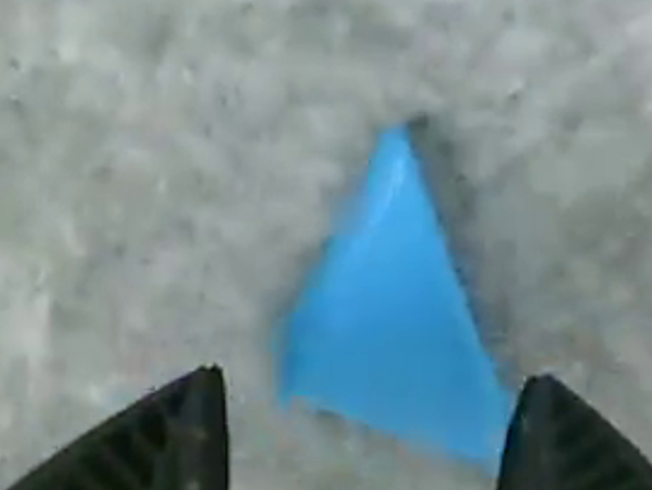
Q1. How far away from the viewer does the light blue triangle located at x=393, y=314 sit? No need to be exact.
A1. 0.13 m.

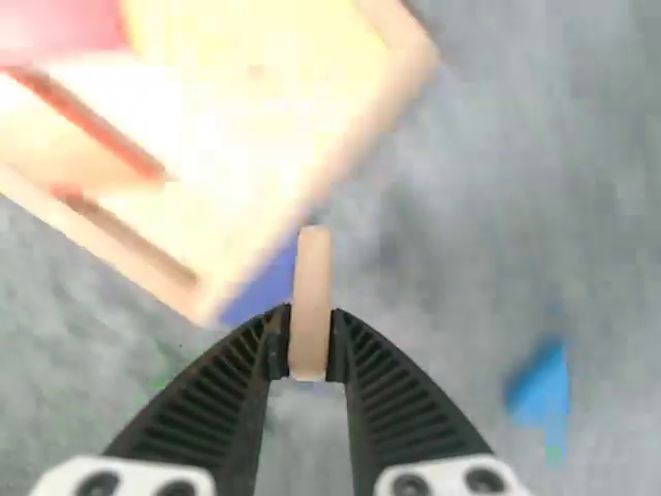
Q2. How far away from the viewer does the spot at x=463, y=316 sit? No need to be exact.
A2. 0.19 m.

